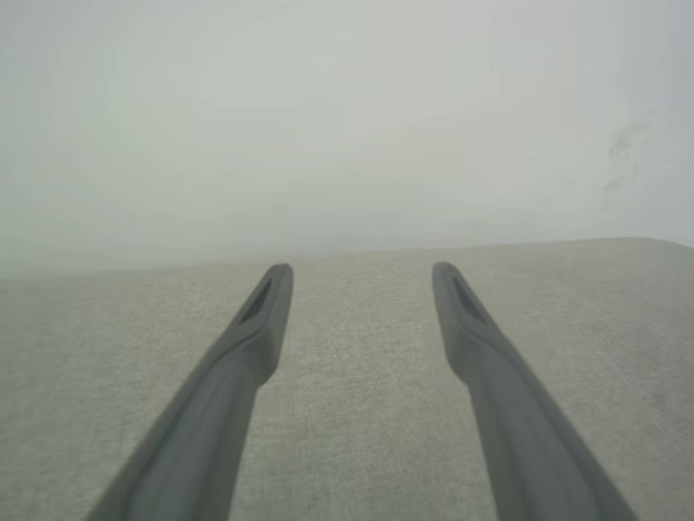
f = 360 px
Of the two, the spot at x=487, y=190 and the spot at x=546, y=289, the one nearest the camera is the spot at x=546, y=289.
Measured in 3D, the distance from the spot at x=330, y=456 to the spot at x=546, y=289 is 26 cm.
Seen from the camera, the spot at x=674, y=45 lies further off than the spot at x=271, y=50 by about 11 cm.
